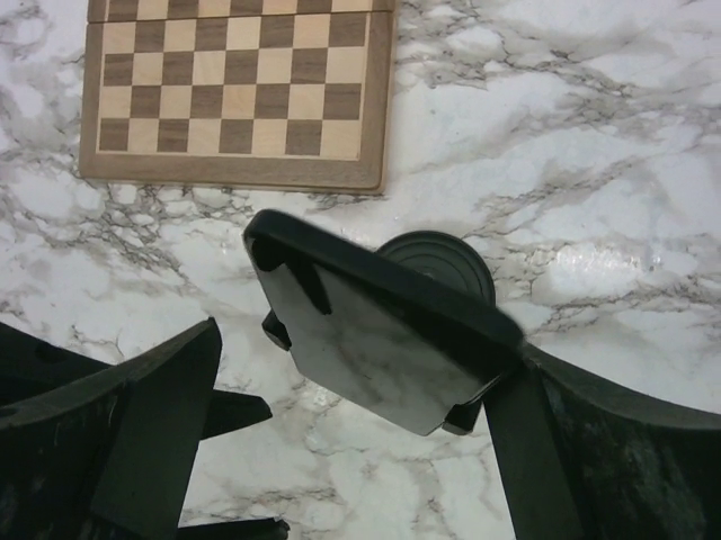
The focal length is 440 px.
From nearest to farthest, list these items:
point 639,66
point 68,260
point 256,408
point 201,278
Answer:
point 256,408
point 639,66
point 201,278
point 68,260

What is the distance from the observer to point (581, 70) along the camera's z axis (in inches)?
13.67

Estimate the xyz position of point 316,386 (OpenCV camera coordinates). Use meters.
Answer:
(-0.042, 0.101, 0.390)

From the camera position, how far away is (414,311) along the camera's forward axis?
104mm

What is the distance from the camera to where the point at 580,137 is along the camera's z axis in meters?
0.347

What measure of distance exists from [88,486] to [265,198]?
1.119 feet

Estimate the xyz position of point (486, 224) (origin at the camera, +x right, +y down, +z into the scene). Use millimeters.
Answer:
(100, -39, 362)

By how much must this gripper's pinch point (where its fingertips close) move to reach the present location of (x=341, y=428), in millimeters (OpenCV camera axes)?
(-13, 116, 237)

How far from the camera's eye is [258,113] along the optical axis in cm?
37.5

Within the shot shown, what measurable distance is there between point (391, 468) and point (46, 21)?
1.819 feet

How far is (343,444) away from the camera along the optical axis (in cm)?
38.5

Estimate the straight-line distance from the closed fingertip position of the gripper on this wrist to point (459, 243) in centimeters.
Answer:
22.6

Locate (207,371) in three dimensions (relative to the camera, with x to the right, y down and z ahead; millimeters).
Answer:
(-49, 31, 139)

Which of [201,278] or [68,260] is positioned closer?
[201,278]

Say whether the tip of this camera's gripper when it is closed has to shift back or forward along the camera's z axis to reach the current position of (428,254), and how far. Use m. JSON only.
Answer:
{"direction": "forward", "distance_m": 0.210}

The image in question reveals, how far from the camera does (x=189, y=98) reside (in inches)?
15.28

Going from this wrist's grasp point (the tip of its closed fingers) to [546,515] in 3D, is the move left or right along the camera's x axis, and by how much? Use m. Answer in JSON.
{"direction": "right", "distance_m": 0.044}

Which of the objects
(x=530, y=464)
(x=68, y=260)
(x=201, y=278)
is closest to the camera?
(x=530, y=464)

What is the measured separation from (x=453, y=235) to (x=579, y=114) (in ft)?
0.450

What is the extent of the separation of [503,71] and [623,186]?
13.3 centimetres

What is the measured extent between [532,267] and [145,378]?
1.039 ft

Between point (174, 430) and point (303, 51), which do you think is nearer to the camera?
point (174, 430)

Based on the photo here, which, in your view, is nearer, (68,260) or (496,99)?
(496,99)

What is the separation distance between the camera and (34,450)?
0.216 ft

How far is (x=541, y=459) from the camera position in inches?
3.69

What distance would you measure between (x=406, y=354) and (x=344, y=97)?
28.7 cm

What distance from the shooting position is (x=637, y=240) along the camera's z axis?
339 mm
